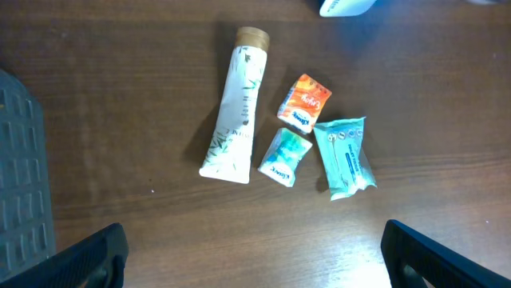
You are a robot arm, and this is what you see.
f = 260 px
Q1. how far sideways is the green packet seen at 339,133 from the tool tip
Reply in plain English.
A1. Close to 124 millimeters to the right.

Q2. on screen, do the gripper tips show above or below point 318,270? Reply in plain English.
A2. The gripper tips appear above point 318,270 in the picture.

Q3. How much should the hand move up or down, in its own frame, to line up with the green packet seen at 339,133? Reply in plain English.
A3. Move the gripper 82 millimeters down.

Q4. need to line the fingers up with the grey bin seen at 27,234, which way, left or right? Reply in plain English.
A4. The grey bin? left.

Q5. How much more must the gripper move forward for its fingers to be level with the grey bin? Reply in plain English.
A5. Approximately 124 millimeters.

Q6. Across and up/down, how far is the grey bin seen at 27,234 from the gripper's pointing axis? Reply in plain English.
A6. Move 234 millimeters to the left and 126 millimeters down.

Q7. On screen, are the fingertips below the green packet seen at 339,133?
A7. Yes.

